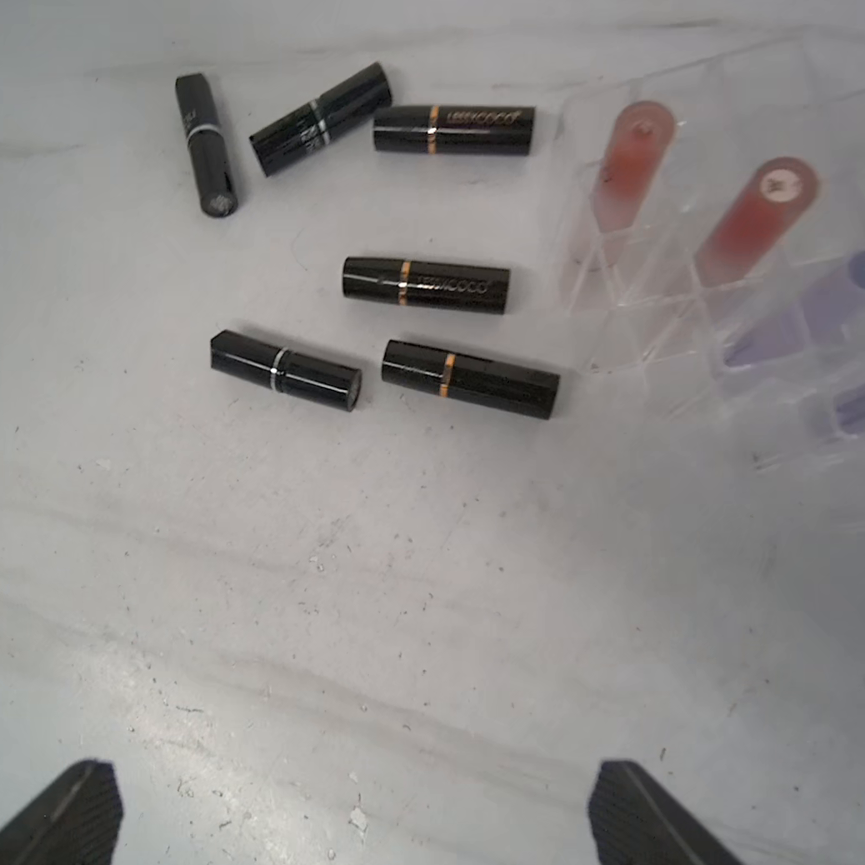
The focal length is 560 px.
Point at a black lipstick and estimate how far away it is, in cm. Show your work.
Location: (357, 97)
Endpoints: (257, 157), (387, 82)
Size in the image = √((387 - 257)² + (157 - 82)²) = 150 px
Physical size ≈ 7.6 cm
Depth = focal length · physical size / size in the image = 560 · 7.6 / 150 = 28.4 cm
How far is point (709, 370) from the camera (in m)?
0.248
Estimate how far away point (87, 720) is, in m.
0.275
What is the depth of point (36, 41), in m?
0.359
